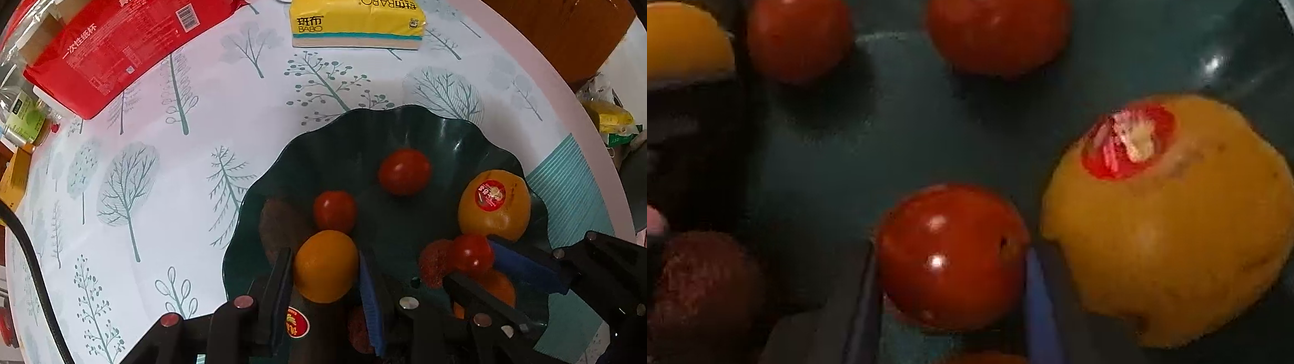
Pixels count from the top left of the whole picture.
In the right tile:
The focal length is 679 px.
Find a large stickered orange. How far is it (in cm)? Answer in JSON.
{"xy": [1168, 213], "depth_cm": 11.4}
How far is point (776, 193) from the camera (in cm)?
17.3
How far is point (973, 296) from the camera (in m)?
0.105
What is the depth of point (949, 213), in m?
0.109
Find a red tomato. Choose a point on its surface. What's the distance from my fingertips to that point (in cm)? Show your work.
Where the fingertips would meet: pixel (955, 270), depth ~ 12.9 cm
Red tomato: pixel (953, 255), depth ~ 10.4 cm
Ahead = object depth - fingertip depth = 10.4 - 12.9 = -2.5 cm
Right of the fingertips ~ -0.1 cm
Down from the fingertips ~ -0.9 cm
Distance = sqrt(ahead**2 + right**2 + down**2) = sqrt((-2.5)**2 + (-0.1)**2 + (-0.9)**2) = 2.7 cm
